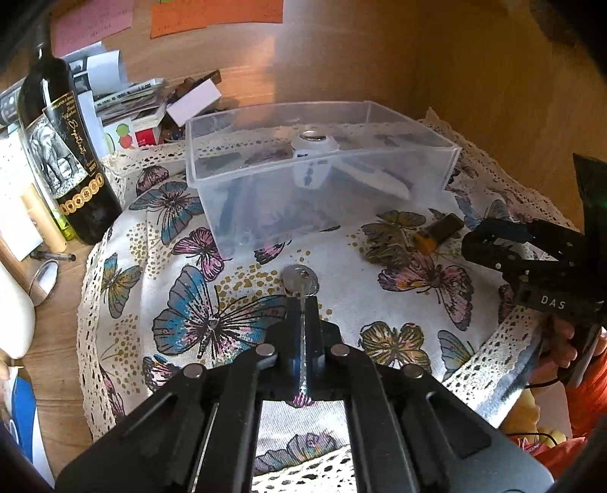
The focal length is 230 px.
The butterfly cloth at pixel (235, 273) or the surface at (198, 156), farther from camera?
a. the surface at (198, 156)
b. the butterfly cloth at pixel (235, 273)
a
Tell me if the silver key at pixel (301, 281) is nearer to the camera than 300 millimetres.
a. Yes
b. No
a
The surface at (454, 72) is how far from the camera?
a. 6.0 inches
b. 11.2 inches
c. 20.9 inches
b
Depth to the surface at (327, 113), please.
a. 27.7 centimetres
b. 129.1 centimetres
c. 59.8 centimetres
a
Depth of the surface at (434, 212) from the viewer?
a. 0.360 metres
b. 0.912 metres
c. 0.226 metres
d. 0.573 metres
c
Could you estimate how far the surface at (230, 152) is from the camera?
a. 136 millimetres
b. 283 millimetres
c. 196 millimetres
b
